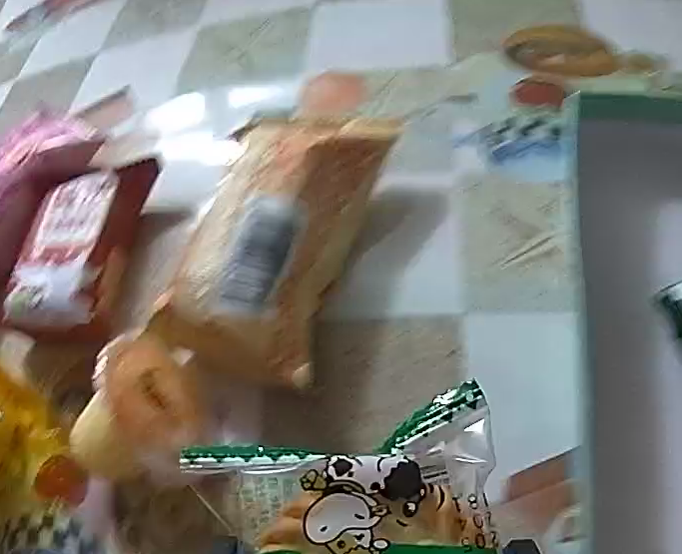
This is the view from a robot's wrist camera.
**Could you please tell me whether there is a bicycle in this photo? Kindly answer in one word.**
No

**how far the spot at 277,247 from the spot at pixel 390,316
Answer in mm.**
I get 46 mm.

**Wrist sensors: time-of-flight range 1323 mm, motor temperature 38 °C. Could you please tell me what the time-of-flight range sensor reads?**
The time-of-flight range sensor reads 1323 mm.

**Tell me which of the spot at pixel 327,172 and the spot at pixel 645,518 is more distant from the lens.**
It would be the spot at pixel 327,172.

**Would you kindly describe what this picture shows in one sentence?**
The picture shows a slightly blurry view of several packaged items, including a clear and green wrapper with a cartoon cow, on a checkered surface beside an open box with a pale interior.

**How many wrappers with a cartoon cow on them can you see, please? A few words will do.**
Just one wrapper

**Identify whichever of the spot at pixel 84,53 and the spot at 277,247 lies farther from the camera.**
Farther: the spot at pixel 84,53

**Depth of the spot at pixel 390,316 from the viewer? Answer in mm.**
Maybe 206 mm.

